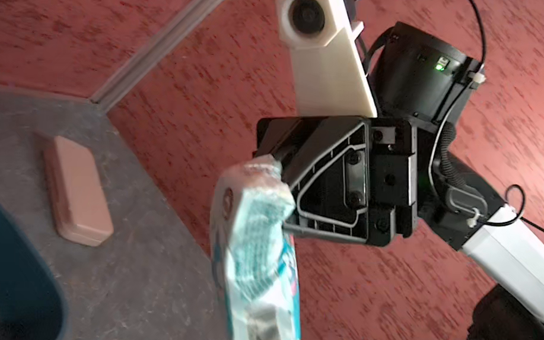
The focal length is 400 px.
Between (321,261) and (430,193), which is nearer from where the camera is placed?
(430,193)

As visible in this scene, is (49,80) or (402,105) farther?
(49,80)

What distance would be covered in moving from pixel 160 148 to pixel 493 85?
71.6 cm

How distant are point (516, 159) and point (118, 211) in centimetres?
76.0

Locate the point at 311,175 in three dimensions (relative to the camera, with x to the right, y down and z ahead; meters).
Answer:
(0.019, 0.002, 0.192)

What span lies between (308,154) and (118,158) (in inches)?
26.11

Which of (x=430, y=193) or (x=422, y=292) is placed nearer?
(x=430, y=193)

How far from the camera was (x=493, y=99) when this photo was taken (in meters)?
0.797

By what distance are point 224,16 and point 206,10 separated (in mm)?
41

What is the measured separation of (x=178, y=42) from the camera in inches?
34.44

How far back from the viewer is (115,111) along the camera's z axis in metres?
0.909

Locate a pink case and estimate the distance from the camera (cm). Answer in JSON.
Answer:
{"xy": [77, 197], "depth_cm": 54.8}

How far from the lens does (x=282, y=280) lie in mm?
145

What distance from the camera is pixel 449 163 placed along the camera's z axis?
31.8 centimetres

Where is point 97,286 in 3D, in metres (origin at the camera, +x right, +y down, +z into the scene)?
(-0.222, 0.137, 0.523)

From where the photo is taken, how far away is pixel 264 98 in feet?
2.824

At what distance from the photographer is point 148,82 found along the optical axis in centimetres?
89.5

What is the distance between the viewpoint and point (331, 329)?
0.878 m
